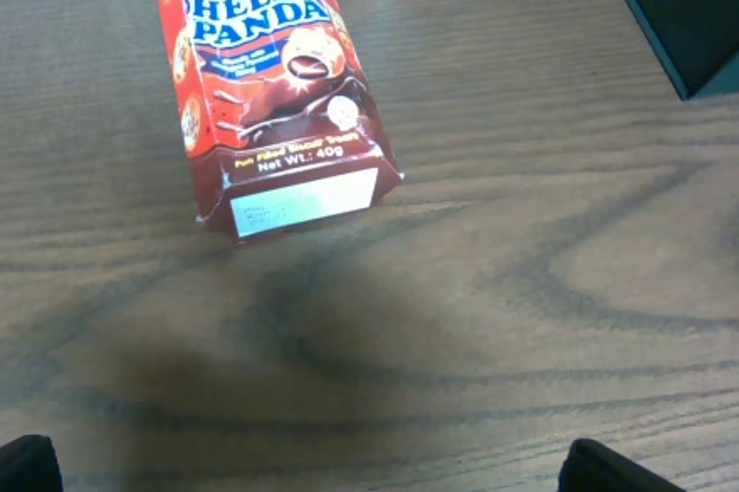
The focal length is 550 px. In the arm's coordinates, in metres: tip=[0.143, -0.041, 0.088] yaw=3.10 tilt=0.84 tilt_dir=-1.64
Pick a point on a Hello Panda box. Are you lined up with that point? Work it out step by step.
Hello Panda box: pixel (288, 146)
Where the gripper would land if it went straight down: (289, 480)
Offset right in the picture ≈ -0.004 m
Offset up in the picture ≈ 0.109 m
Picture right, in the arm's axes = (cos(yaw), sin(yaw)) = (cos(3.10), sin(3.10)) = (-0.999, 0.042)
Picture up, in the arm's axes = (-sin(yaw), cos(yaw)) = (-0.042, -0.999)
Move = offset right × picture right + offset up × picture up = -0.004 × (-0.999, 0.042) + 0.109 × (-0.042, -0.999) = (-0.001, -0.109) m
New position = tip + move = (0.143, -0.041) + (-0.001, -0.109) = (0.142, -0.150) m
Length of the move = √((-0.001)² + (-0.109)²) = 0.109 m
Lined up (within 0.02 m)? 0.109 ≥ 0.02, so no
